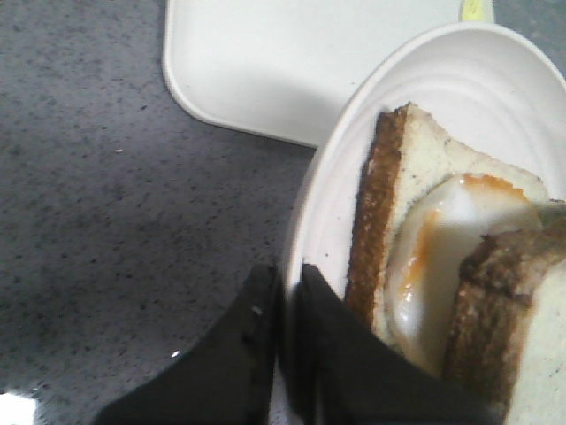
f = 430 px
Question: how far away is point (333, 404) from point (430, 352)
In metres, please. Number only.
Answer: 0.094

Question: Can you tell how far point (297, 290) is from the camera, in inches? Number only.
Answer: 4.4

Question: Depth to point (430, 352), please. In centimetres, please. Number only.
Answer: 14.6

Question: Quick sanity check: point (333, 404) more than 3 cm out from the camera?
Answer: yep

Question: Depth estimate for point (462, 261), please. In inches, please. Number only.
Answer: 6.0

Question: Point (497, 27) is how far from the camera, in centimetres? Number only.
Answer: 15.9

